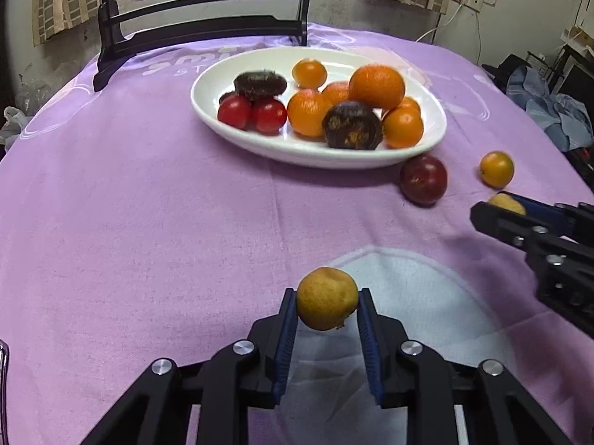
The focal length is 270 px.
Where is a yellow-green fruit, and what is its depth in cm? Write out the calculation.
Position in the image: (326, 295)
Opposite edges: (327, 267), (327, 330)
Size in pixels = 330 - 267 = 63 px
Actual size ≈ 2.7 cm
Depth = focal length · actual size / size in pixels = 270 · 2.7 / 63 = 11.6 cm
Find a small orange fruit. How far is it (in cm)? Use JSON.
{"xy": [375, 85], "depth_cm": 18.1}
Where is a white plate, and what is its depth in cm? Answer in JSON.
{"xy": [289, 148], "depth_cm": 16.3}
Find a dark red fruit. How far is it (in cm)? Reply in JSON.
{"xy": [424, 174], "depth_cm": 18.6}
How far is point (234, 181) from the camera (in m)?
0.187
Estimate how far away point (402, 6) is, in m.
0.777
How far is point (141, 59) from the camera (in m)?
0.324
